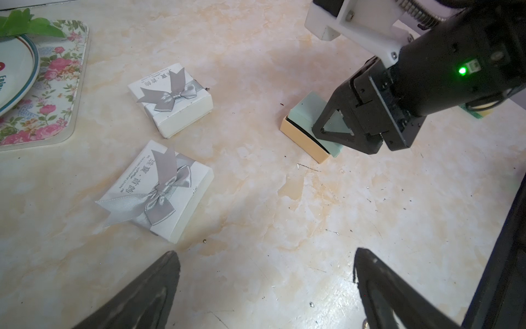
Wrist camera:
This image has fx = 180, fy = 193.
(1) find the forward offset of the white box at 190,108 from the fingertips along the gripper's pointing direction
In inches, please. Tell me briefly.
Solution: Approx. 6.7 inches.
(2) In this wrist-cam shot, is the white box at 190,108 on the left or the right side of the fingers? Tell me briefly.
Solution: The white box at 190,108? left.
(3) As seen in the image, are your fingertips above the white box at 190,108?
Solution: No.
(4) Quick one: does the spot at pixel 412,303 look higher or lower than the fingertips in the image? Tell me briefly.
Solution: The spot at pixel 412,303 is lower in the image.
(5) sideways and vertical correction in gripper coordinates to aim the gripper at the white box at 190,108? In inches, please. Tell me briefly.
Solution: Move the gripper 3.7 inches left and 1.3 inches up.
